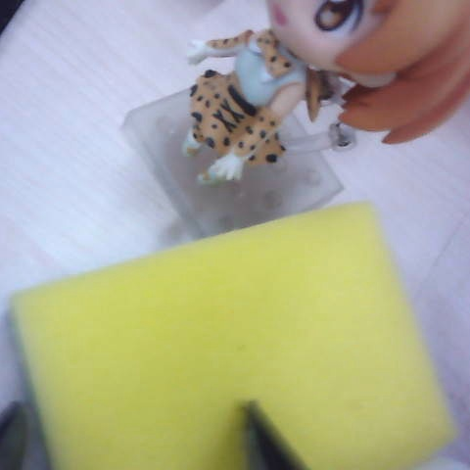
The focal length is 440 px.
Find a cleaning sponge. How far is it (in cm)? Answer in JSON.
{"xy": [240, 343], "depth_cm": 10.6}
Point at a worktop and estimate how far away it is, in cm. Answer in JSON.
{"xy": [6, 196], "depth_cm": 13.7}
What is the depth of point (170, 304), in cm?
10.4
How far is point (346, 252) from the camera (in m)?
0.12
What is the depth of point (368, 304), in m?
0.12
